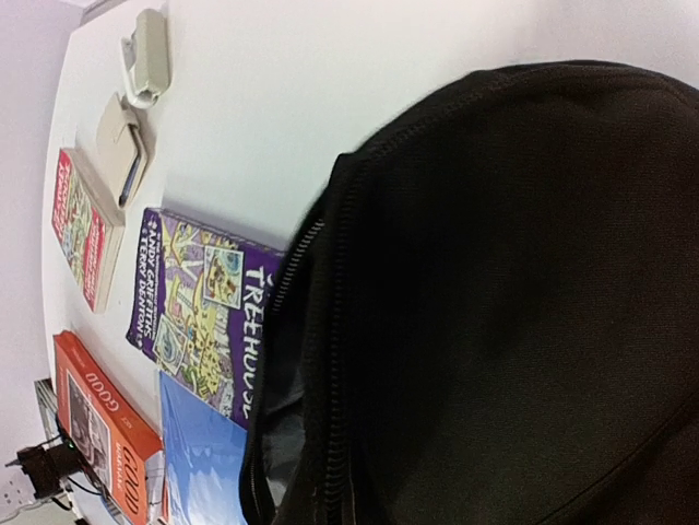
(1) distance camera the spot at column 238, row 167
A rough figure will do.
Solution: The estimated depth of the spot at column 238, row 167 from the camera is 266 millimeters.
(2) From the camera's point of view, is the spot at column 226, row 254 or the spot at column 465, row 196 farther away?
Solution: In this photo, of the spot at column 465, row 196 and the spot at column 226, row 254, the more distant one is the spot at column 226, row 254.
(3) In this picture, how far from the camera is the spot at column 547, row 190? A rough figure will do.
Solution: The spot at column 547, row 190 appears at a camera distance of 141 millimeters.
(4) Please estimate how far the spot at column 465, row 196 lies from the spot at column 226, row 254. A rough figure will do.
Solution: The segment joining the spot at column 465, row 196 and the spot at column 226, row 254 has a length of 168 millimeters.
